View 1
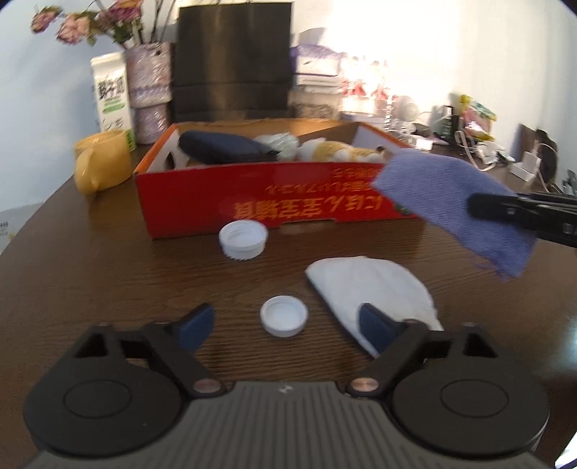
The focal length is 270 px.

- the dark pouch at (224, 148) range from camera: 9 inches
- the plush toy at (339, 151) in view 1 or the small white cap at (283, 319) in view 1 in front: the small white cap
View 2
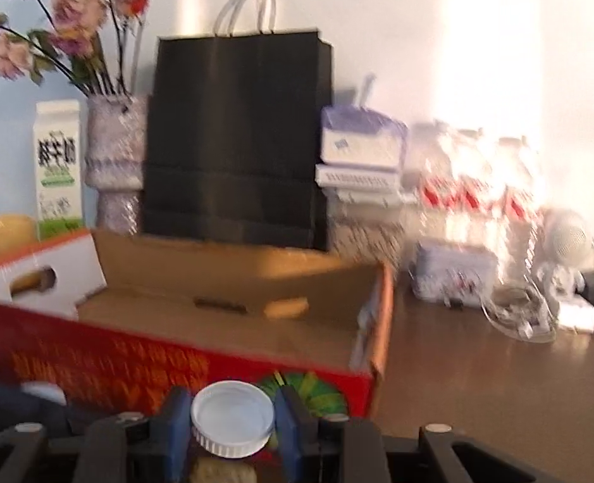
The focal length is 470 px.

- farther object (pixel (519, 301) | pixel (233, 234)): pixel (233, 234)
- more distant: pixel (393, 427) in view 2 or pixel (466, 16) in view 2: pixel (466, 16) in view 2
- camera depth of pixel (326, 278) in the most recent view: 18 inches
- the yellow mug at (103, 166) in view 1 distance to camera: 13 inches
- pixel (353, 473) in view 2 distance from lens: 3 inches
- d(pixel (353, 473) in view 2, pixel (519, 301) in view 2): 22 inches
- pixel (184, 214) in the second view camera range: 26 inches
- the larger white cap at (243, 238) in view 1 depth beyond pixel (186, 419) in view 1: 7 inches
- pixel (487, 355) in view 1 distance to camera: 3 inches
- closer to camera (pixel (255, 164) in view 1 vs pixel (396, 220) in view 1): pixel (255, 164) in view 1
